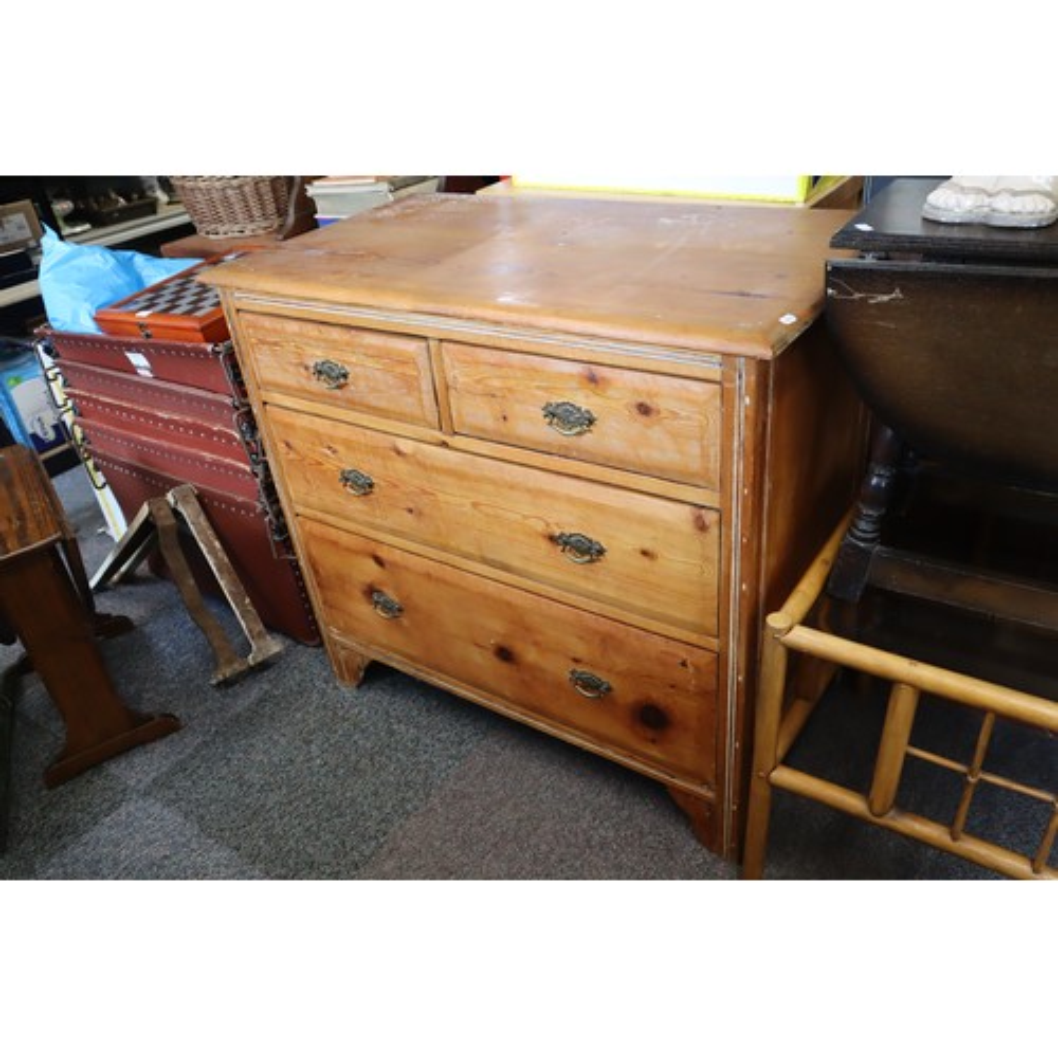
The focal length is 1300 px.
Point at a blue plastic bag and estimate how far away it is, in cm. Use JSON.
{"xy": [94, 280], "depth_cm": 286.7}
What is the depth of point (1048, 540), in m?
2.10
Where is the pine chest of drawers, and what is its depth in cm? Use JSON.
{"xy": [555, 455], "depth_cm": 206.9}
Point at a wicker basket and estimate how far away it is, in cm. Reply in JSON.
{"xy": [235, 204], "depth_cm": 311.0}
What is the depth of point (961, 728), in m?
2.48
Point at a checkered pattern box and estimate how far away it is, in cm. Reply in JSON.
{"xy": [170, 309], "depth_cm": 262.3}
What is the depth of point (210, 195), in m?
3.08
